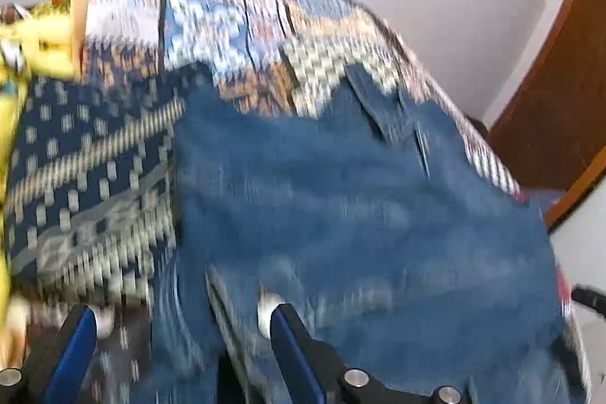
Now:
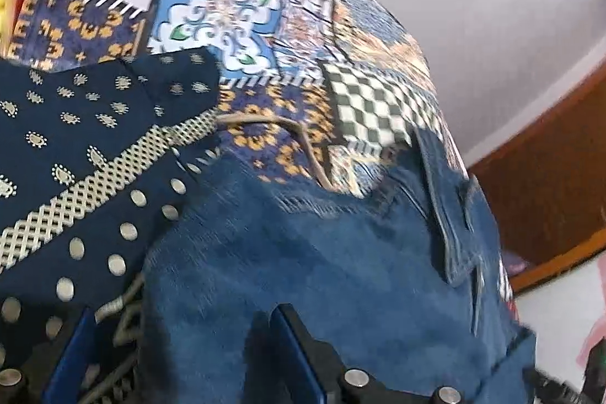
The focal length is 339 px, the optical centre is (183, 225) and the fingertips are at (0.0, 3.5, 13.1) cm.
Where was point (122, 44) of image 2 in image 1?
[148, 67]
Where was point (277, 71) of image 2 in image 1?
[250, 61]
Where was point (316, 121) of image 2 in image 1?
[280, 83]
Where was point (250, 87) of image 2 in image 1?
[234, 76]
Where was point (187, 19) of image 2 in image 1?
[184, 43]
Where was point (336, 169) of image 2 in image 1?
[298, 107]
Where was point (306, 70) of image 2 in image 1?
[270, 55]
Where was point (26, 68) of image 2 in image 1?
[95, 89]
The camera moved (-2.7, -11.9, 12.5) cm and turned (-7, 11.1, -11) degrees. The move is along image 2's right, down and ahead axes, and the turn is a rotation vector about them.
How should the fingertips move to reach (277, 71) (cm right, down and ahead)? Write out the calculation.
Match in image 1: (250, 61)
Lens distortion: too large to triangulate
Depth ≈ 28.0 cm
Right of the camera ≈ 8.7 cm
Down from the camera ≈ -14.1 cm
Offset = (right, down, depth) - fingertips = (8.7, -14.1, 28.0) - (0.0, 3.5, 13.1) = (8.7, -17.6, 14.9) cm
Would closing now pinch that exact spot? no
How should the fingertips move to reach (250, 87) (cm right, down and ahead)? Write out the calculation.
Match in image 1: (234, 76)
Lens distortion: too large to triangulate
Depth ≈ 27.5 cm
Right of the camera ≈ 5.8 cm
Down from the camera ≈ -12.0 cm
Offset = (right, down, depth) - fingertips = (5.8, -12.0, 27.5) - (0.0, 3.5, 13.1) = (5.8, -15.5, 14.4) cm
Would closing now pinch that exact spot? no
